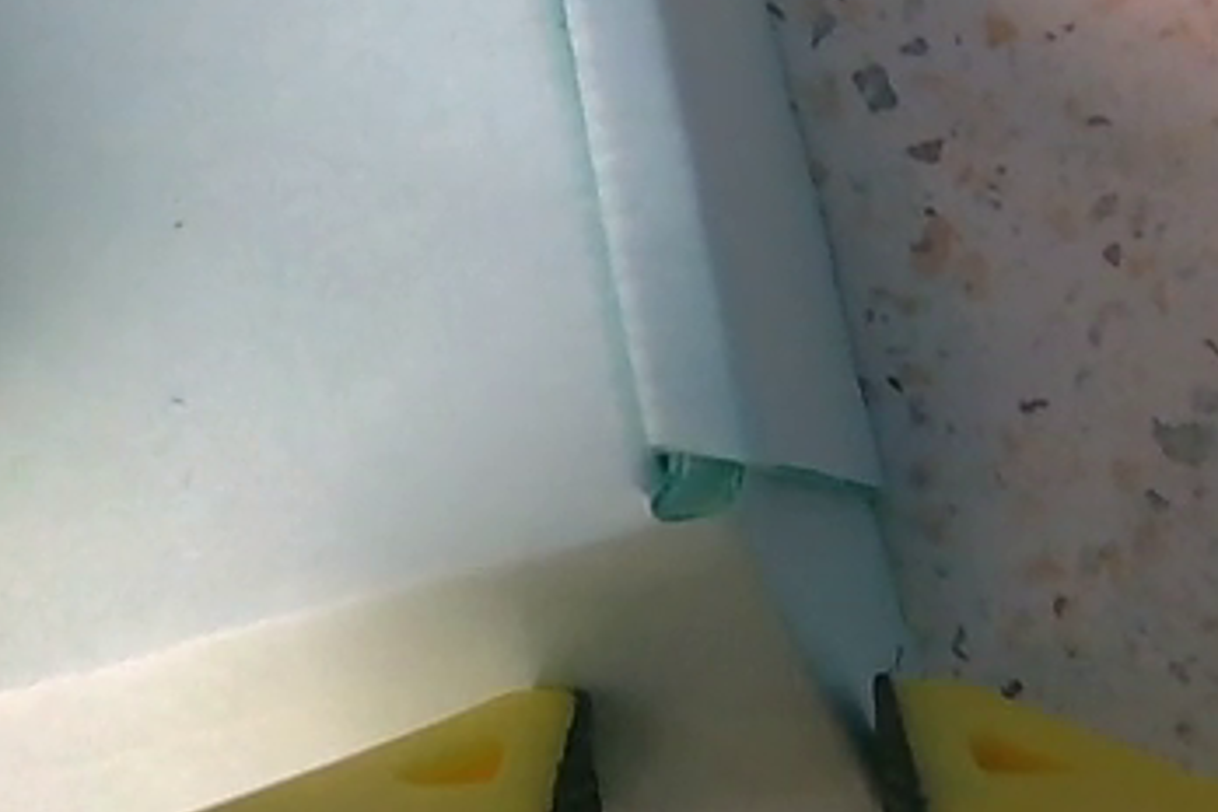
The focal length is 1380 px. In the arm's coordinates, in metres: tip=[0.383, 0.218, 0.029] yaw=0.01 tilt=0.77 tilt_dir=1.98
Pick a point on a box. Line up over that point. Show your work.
Box: pixel (113, 169)
Spot straight below the gripper: (732, 761)
Offset right in the image ≈ -0.043 m
Offset up in the image ≈ 0.042 m
Image right, in the arm's axes = (cos(yaw), sin(yaw)) = (cos(0.01), sin(0.01)) = (1.000, 0.010)
Image up, in the arm's axes = (-sin(yaw), cos(yaw)) = (-0.010, 1.000)
Move = offset right × image right + offset up × image up = -0.043 × (1.000, 0.010) + 0.042 × (-0.010, 1.000) = (-0.043, 0.042) m
Target = tip + move = (0.383, 0.218) + (-0.043, 0.042) = (0.340, 0.260) m
Distance to move = √((-0.043)² + 0.042²) = 0.060 m
Lined up to begin with (within 0.02 m)? 0.060 ≥ 0.02, so no
